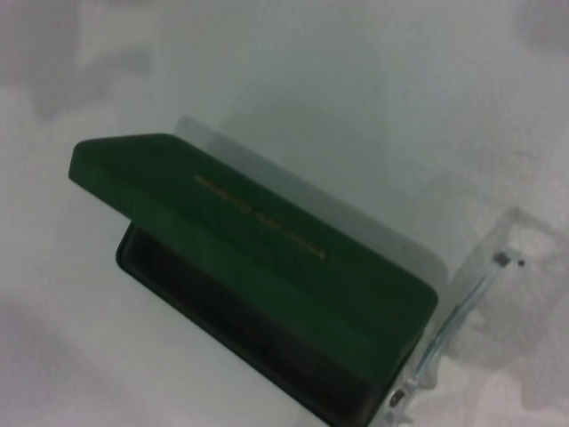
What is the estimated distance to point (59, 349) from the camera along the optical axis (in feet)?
1.11

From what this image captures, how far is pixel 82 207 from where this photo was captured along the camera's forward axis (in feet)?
1.12

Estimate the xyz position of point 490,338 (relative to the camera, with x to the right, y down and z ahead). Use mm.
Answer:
(92, 57, 250)

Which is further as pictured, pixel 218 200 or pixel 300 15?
pixel 300 15

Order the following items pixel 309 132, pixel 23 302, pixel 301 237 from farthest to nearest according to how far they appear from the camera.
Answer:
1. pixel 23 302
2. pixel 309 132
3. pixel 301 237

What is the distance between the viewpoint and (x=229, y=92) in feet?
1.00

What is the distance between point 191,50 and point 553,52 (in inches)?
7.53

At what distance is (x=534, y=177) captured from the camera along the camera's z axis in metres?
0.25

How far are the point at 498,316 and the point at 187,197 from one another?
15.1 centimetres

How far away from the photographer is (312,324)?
0.654ft

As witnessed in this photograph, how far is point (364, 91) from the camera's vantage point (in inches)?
10.91

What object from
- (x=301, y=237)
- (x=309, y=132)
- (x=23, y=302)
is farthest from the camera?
(x=23, y=302)

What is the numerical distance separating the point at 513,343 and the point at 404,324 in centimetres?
7.2

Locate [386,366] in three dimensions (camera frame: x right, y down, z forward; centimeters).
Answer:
(3.4, 5.4, 19.4)

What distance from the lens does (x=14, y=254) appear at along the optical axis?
359 mm

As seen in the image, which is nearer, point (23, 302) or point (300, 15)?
point (300, 15)

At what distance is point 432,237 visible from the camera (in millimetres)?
262

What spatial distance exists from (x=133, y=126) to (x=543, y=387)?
0.26 m

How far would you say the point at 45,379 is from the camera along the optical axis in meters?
0.34

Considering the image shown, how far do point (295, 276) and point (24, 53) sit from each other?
275mm

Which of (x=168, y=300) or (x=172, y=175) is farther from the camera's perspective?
(x=168, y=300)

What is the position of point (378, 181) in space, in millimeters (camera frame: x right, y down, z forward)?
(44, -18, 272)

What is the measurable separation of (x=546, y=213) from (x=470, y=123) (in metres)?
0.05
